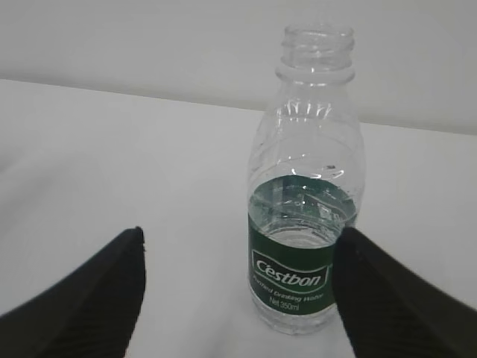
From the hand's current position, the bottle is to the right.
Counting only the direction the gripper points, the bottle is ahead of the jaw tips by 5 centimeters.
